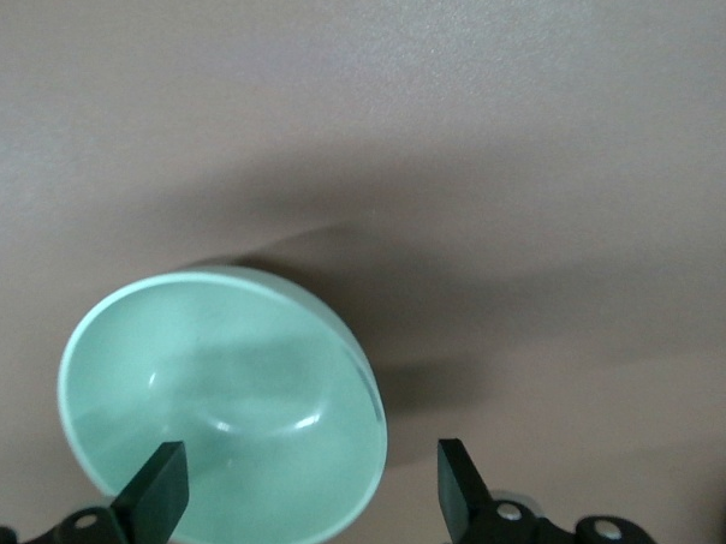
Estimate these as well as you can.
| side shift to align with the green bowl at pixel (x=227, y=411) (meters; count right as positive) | -0.049 |
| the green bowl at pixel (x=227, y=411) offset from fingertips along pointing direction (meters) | 0.076 |
